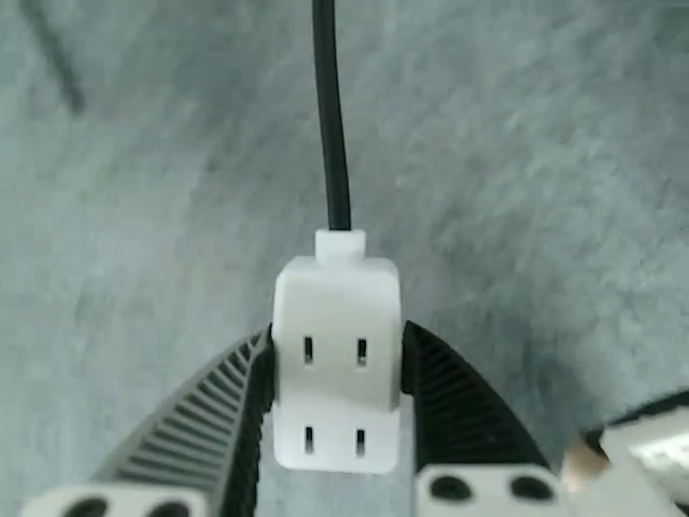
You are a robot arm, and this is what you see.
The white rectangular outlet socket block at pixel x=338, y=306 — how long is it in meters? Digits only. 0.059
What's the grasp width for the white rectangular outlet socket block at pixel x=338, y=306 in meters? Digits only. 0.030
